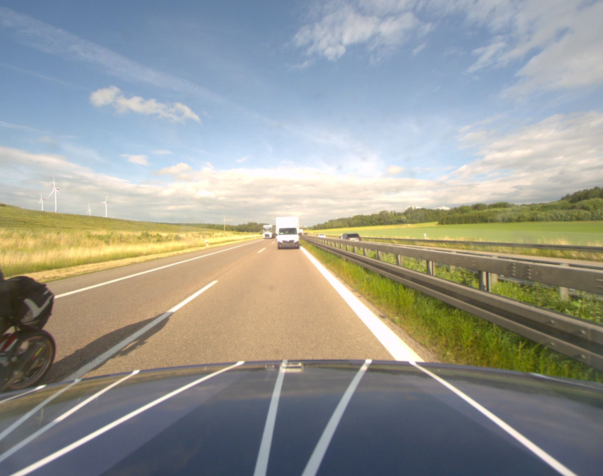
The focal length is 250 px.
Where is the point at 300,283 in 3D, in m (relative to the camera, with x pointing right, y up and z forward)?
(-0.06, -1.47, 8.05)

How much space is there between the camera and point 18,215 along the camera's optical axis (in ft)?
147

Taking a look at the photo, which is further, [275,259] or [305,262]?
[275,259]

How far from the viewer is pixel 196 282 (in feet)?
27.9

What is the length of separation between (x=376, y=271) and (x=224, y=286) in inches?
182

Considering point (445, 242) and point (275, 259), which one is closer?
point (275, 259)

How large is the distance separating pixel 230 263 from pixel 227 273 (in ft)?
11.8

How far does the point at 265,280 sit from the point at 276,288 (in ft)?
4.72

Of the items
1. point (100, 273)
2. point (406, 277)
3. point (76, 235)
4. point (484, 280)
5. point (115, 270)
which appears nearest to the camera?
point (484, 280)

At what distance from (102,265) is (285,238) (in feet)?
44.4

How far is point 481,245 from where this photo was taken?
71.3 feet

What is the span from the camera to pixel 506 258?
1578 centimetres

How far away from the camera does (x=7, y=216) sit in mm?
40936

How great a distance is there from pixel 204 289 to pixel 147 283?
2705 millimetres

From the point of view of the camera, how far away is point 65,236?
28.7m

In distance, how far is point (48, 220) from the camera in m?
45.4

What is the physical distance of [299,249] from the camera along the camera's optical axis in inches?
903

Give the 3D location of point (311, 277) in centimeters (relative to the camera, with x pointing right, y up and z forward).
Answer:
(32, -145, 904)

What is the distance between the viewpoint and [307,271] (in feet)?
34.8

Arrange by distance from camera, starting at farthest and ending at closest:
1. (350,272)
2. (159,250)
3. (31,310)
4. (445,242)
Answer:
(445,242) → (159,250) → (350,272) → (31,310)

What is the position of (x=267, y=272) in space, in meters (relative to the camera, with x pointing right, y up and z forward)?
(-1.49, -1.44, 10.43)

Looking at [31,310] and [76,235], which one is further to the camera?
[76,235]

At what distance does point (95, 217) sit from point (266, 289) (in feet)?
307
